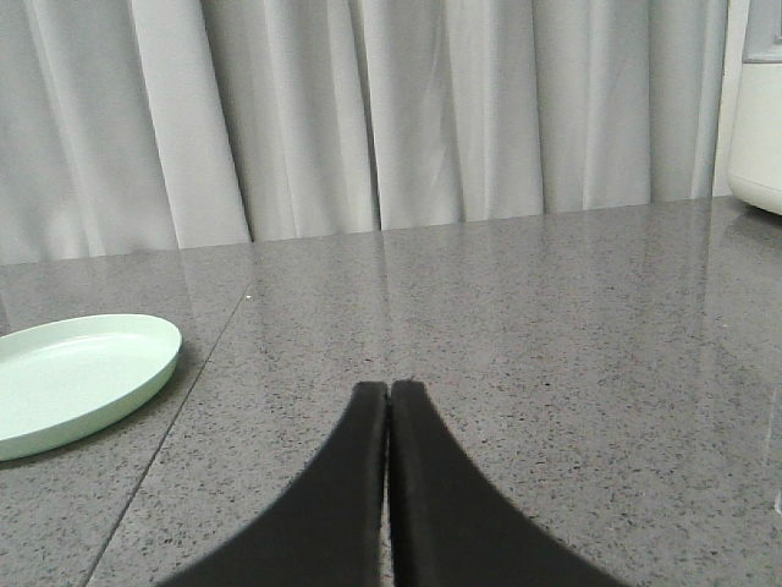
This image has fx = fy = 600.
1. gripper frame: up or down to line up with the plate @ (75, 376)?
You'd move down.
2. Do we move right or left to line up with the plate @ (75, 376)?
I'd say left.
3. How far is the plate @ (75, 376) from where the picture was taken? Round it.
It's 46 centimeters away.
